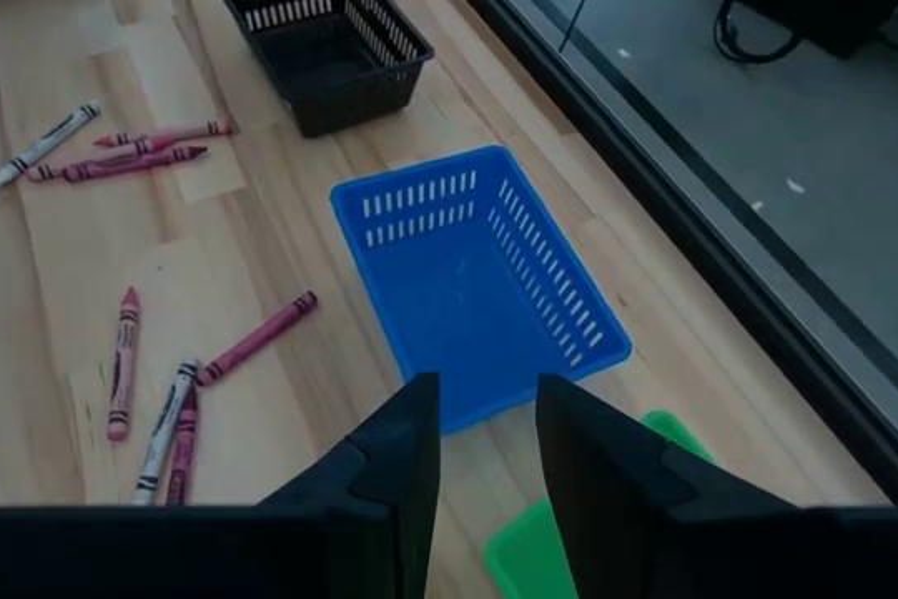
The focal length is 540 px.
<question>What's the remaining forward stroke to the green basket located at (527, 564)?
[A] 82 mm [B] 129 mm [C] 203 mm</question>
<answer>A</answer>
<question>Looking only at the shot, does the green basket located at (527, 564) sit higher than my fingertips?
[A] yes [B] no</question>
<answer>B</answer>
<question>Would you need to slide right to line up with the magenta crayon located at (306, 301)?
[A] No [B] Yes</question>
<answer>A</answer>
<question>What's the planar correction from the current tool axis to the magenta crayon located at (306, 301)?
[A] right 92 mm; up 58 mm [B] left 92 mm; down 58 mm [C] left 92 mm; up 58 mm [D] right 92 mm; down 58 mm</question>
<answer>B</answer>
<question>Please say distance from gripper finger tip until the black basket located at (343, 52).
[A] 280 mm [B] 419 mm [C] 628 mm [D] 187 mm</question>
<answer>B</answer>
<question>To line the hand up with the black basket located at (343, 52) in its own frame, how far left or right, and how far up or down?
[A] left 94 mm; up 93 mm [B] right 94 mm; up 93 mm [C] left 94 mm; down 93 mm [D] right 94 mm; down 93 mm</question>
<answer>A</answer>
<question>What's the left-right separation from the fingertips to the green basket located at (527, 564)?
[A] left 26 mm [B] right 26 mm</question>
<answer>B</answer>
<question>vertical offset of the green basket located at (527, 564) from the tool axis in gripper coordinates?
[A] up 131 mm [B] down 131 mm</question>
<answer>B</answer>
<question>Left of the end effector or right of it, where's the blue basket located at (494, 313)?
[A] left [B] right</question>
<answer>B</answer>
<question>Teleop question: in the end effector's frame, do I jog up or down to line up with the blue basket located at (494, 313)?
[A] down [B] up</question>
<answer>A</answer>
